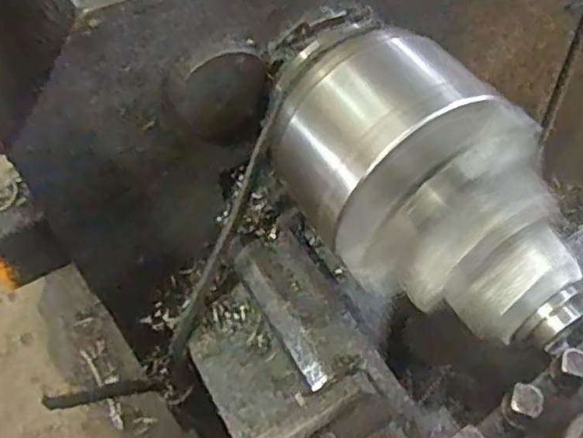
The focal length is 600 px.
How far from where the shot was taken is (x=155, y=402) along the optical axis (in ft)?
4.71

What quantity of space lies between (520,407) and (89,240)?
1.563 ft

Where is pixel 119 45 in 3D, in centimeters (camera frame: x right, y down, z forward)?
(-13.8, -14.1, 48.5)

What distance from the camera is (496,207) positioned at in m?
0.44

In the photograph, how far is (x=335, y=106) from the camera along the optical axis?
0.49 m

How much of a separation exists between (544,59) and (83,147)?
25.65 inches

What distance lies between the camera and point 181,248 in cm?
71.7

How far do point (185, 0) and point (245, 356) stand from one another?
0.39 m

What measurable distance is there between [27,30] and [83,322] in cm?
115.9

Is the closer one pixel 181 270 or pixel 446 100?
pixel 446 100

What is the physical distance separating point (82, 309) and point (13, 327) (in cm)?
15.5

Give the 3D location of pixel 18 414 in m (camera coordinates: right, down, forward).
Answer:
(-0.592, 0.419, 1.457)

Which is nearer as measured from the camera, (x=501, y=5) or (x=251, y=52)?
(x=251, y=52)

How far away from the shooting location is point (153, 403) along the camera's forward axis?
144.0 cm

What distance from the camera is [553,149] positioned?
75.89 inches

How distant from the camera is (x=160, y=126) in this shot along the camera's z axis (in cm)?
56.6

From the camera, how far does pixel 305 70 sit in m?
0.52

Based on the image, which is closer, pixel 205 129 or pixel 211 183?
pixel 205 129

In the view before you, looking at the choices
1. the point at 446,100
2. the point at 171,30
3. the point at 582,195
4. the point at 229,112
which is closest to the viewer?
the point at 446,100

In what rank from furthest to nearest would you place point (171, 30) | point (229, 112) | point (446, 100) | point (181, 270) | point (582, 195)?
1. point (582, 195)
2. point (181, 270)
3. point (229, 112)
4. point (171, 30)
5. point (446, 100)

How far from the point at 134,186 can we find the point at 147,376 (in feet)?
0.93

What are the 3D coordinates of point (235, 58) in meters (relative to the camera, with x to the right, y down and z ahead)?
(-0.050, -0.144, 0.528)

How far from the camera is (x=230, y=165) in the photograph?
658 millimetres
